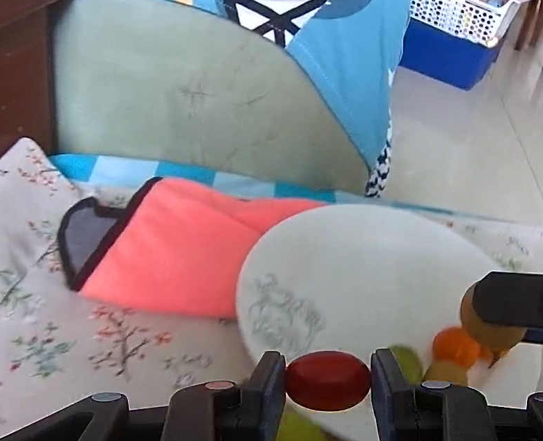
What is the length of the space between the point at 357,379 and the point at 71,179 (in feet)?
1.232

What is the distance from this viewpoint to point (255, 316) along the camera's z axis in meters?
0.303

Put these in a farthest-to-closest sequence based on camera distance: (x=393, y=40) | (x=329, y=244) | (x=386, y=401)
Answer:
(x=393, y=40) → (x=329, y=244) → (x=386, y=401)

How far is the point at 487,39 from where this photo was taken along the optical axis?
1.582 metres

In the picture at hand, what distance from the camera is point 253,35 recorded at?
1.359 feet

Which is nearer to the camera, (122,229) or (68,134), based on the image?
(122,229)

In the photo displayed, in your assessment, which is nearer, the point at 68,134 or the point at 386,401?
the point at 386,401

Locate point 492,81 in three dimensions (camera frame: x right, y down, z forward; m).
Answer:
(0.867, -0.564, 1.882)

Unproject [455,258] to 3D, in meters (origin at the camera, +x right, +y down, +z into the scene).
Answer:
(0.139, 0.029, 0.375)

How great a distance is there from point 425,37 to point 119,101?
4.972 ft

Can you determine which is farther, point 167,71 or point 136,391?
point 167,71

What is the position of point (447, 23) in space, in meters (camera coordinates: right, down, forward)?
(0.593, -0.692, 1.634)

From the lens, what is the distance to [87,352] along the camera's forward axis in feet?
0.948

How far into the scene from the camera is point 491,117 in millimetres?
1567

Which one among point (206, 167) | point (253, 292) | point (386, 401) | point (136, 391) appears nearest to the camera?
point (386, 401)

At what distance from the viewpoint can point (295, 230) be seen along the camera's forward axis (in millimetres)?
368

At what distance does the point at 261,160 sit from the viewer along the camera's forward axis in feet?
1.581

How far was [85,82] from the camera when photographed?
1.524 feet

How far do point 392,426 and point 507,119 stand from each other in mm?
1700

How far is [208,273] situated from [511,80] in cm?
201.3

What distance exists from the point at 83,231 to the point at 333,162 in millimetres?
229

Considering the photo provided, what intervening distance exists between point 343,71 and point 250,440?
36.7cm

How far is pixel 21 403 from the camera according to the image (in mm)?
253
